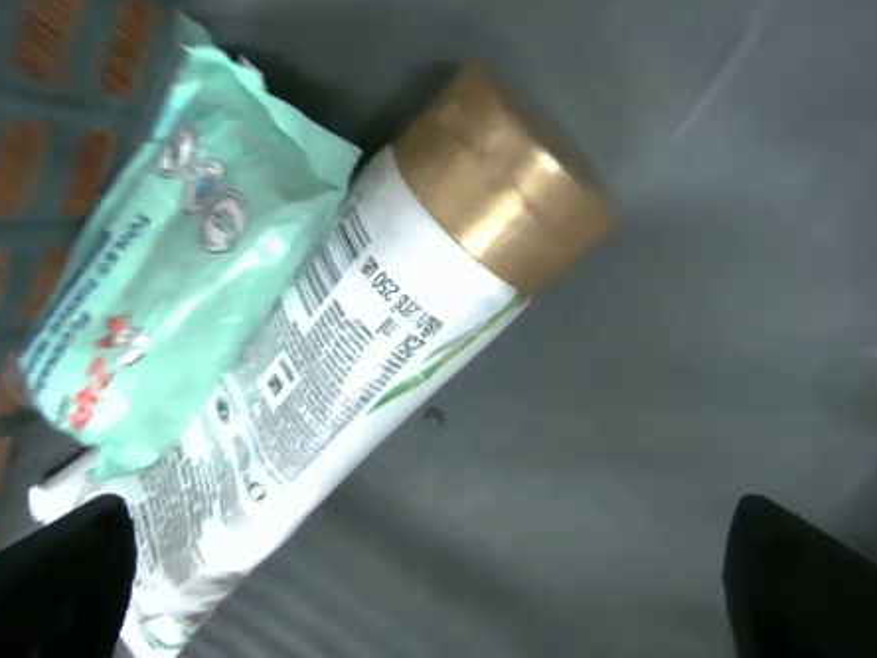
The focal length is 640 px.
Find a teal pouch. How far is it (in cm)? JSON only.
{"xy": [216, 210], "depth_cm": 14.9}
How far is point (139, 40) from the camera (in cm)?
16.7
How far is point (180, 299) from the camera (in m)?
0.15
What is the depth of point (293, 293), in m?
0.15
